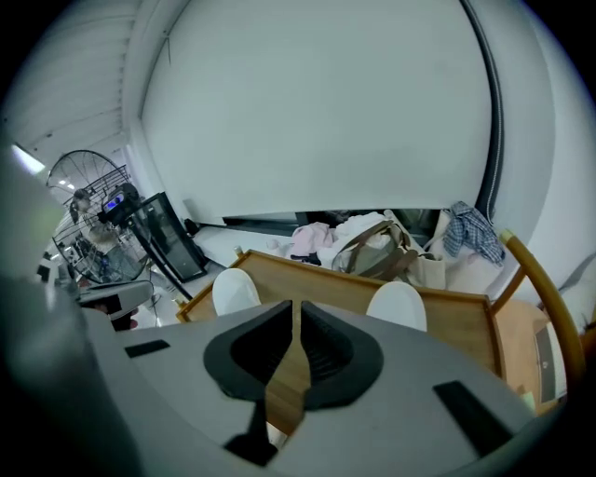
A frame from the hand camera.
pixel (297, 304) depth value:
26.8 cm
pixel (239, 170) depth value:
73.9 cm
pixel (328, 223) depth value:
87.7 cm
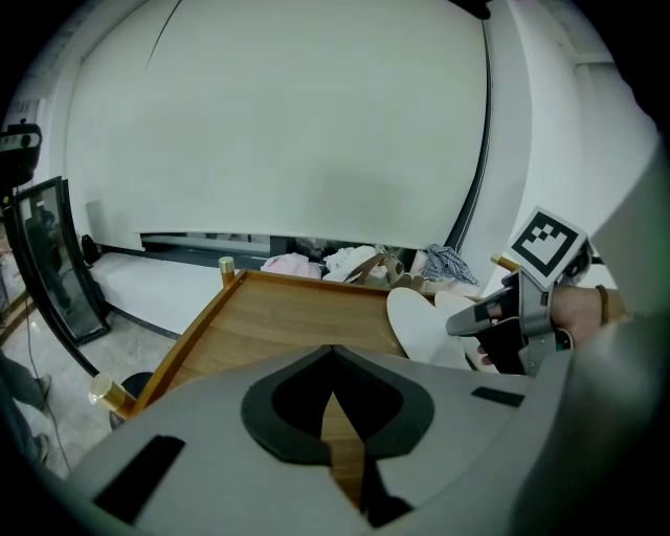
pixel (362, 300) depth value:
27.5 cm
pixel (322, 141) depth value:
46.4 cm
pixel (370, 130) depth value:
45.0 cm
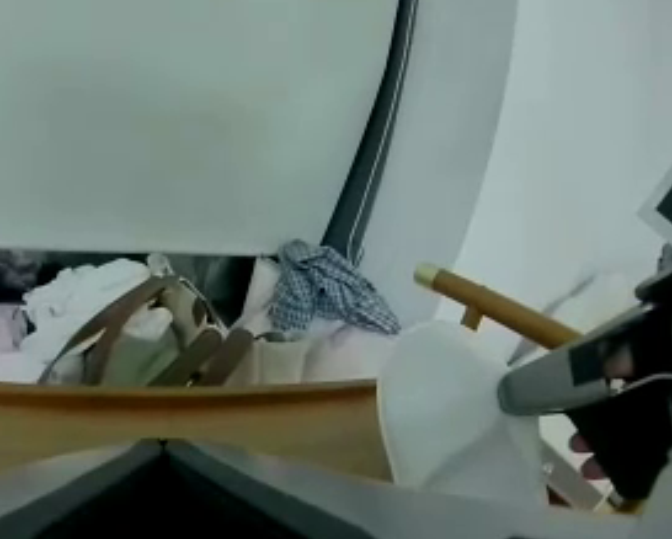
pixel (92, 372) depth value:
41.6 cm
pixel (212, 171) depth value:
63.9 cm
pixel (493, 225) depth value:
74.1 cm
